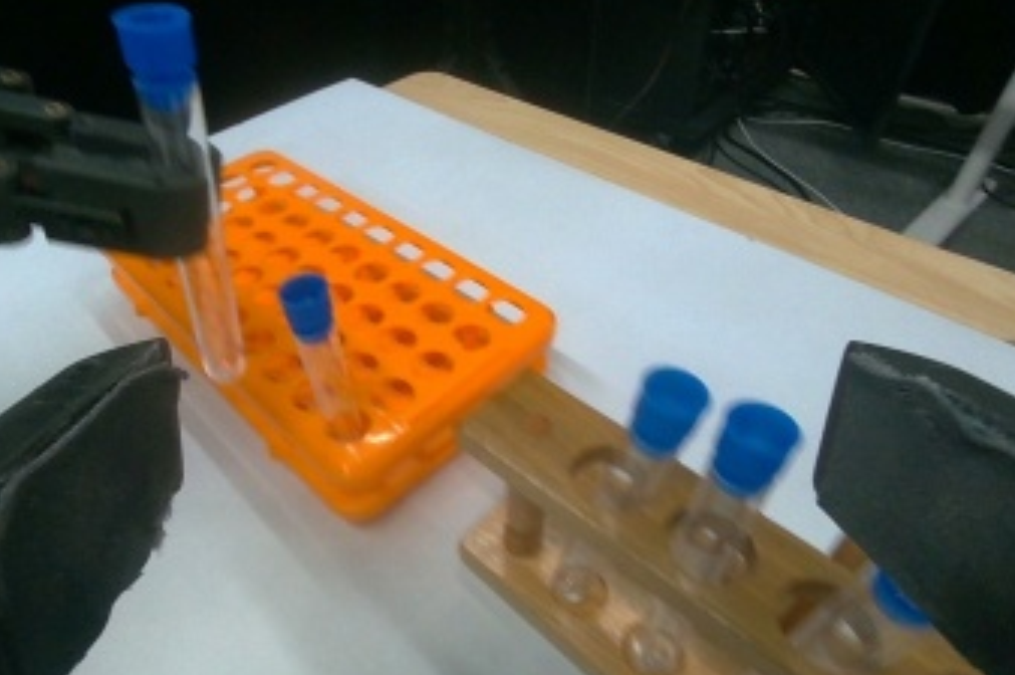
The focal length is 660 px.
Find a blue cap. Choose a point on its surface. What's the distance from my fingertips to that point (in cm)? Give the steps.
Where the fingertips would meet: pixel (481, 365), depth ~ 11.2 cm
Blue cap: pixel (673, 402), depth ~ 15.2 cm
Ahead = object depth - fingertip depth = 15.2 - 11.2 = 4.0 cm
Right of the fingertips ~ 4.8 cm
Down from the fingertips ~ 1.1 cm
Total distance = sqrt(ahead**2 + right**2 + down**2) = sqrt(4.0**2 + 4.8**2 + 1.1**2) = 6.3 cm
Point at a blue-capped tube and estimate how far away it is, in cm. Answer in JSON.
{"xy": [152, 22], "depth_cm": 14.4}
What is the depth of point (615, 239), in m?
0.410
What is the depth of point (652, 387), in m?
0.155
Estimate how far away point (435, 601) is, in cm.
24.8
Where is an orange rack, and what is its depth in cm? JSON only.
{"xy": [447, 332], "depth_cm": 28.6}
